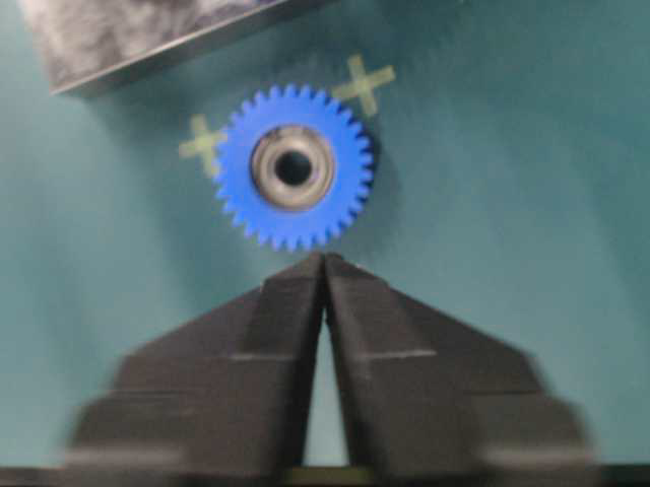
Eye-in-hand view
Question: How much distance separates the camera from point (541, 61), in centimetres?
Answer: The camera is 26.1 cm from point (541, 61).

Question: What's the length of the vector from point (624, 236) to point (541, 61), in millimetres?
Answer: Estimated: 77 mm.

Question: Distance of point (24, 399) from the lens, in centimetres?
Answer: Estimated at 30.4 cm.

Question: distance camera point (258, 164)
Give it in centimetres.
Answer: About 26.6 cm.

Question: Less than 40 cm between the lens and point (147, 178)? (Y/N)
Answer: Y

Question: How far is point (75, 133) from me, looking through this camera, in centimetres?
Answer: Its depth is about 28.8 cm.

